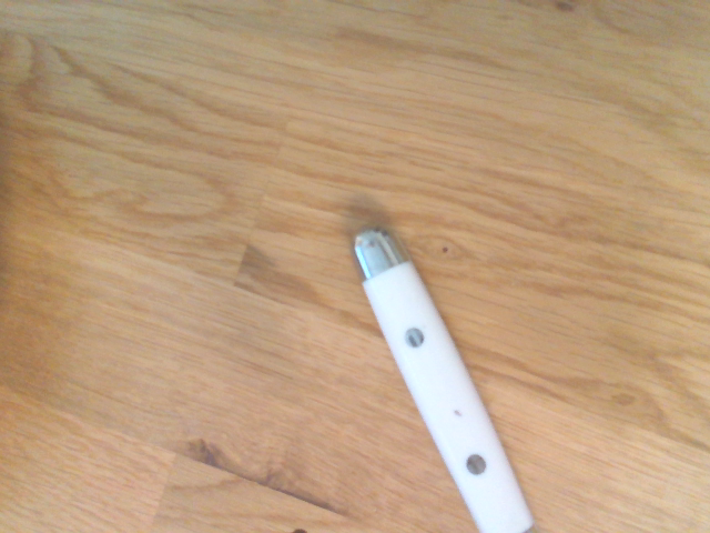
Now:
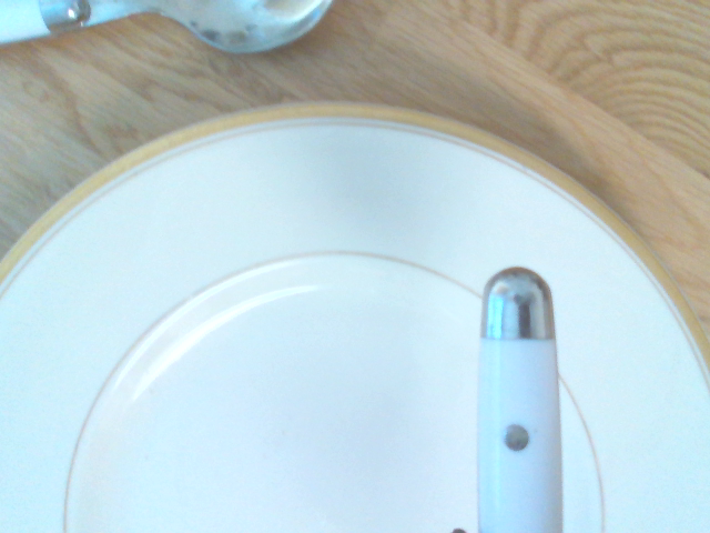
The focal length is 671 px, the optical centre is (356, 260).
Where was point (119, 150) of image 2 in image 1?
out of view
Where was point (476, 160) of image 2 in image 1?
out of view
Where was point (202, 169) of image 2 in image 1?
out of view
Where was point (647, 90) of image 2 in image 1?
out of view
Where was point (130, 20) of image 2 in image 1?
out of view
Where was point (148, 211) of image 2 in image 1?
out of view
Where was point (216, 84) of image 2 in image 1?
out of view
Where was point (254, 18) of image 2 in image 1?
out of view
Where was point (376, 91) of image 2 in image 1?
out of view
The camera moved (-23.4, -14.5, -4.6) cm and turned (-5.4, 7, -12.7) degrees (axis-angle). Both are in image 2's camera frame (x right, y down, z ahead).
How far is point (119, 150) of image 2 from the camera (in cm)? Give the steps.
Match in image 1: out of view, so can't triangulate
Depth by eye: about 22.9 cm
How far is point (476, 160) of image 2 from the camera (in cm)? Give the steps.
Match in image 1: out of view, so can't triangulate
Depth by eye: about 20.4 cm
